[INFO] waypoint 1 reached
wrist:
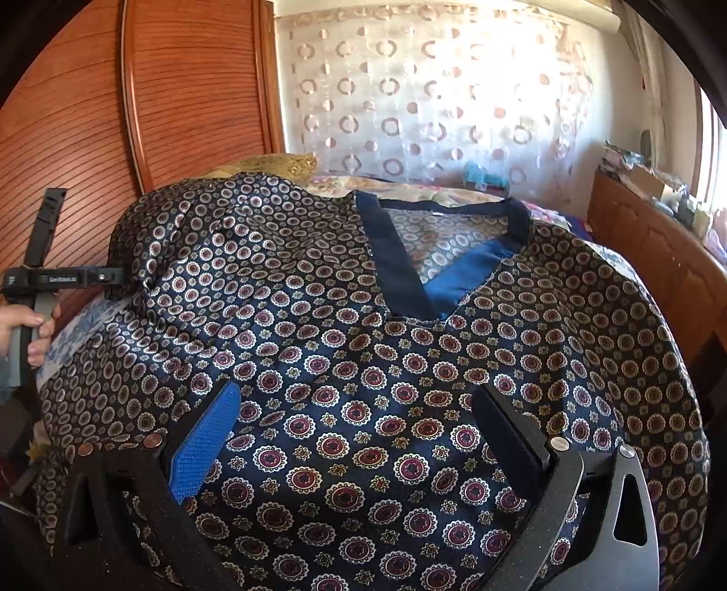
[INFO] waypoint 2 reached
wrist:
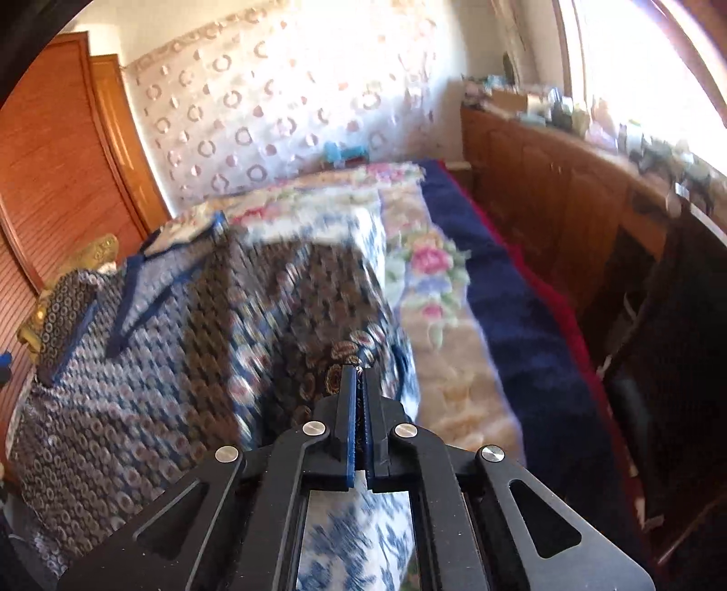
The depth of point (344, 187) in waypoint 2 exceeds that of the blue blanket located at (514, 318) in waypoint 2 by 637 millimetres.
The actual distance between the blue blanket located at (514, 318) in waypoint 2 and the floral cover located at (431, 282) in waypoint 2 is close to 208 millimetres.
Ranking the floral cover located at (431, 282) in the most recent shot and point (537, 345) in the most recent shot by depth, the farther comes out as the floral cover located at (431, 282) in the most recent shot.
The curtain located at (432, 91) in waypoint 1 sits 1444 millimetres from the camera.
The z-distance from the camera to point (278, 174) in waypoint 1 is 363 millimetres.
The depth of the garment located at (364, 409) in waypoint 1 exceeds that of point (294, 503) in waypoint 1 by 42 millimetres.
